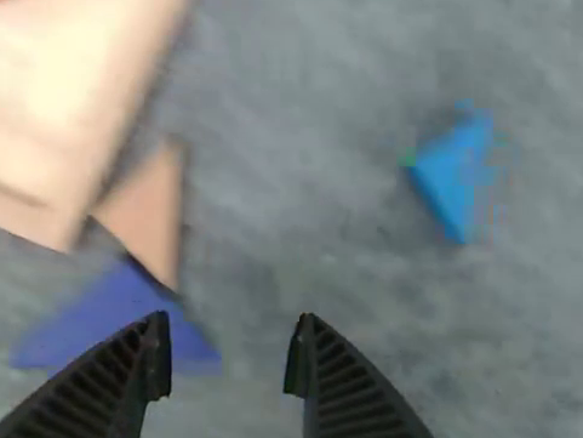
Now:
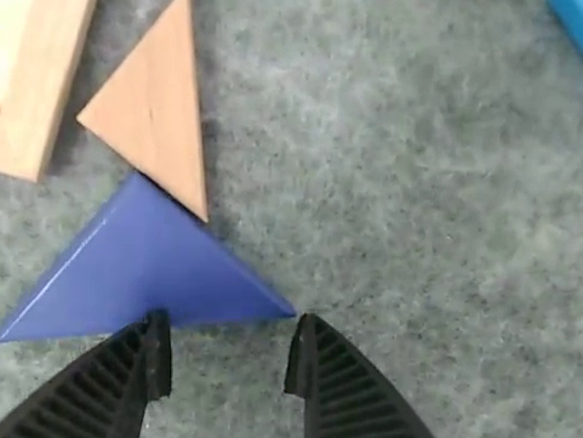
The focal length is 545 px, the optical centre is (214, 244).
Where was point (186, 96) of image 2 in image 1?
[172, 209]
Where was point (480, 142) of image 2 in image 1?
[363, 254]
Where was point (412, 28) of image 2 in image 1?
[322, 177]
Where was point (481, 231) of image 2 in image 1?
[362, 314]
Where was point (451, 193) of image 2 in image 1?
[343, 286]
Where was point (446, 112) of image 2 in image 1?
[342, 232]
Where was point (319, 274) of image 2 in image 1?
[250, 335]
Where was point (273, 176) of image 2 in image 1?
[224, 264]
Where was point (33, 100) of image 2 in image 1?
[70, 201]
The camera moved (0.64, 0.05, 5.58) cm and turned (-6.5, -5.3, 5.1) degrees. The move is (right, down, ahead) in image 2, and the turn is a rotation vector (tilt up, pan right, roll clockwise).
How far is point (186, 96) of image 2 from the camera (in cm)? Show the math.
Match in image 1: (172, 209)
Lens distortion: small
Corrected for the turn = (172, 209) rotated by (6.5, 5.3, -5.1) degrees = (217, 148)
Parallax in y = 148 - 96 = 52 px
Pixels from centre = 148 - 244 = -96 px
Depth = (focal length * move down - pixels from centre * move ahead) / parallax = (545 * 0.05 - (-96) * 5.58) / 52 = (27.25 - (-535.68)) / 52 = 562.93 / 52 = 10.8 cm
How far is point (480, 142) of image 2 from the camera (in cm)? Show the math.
Match in image 1: (363, 254)
Lens distortion: small
Corrected for the turn = (363, 254) rotated by (6.5, 5.3, -5.1) degrees = (417, 175)
Parallax in x = 417 - 480 = -63 px
Pixels from centre = 417 - 214 = 203 px
Depth = (focal length * move right - pixels from centre * move ahead) / parallax = (545 * 0.64 - 203 * 5.58) / (-63) = (348.8 - 1132.74) / (-63) = -783.94 / (-63) = 12.4 cm
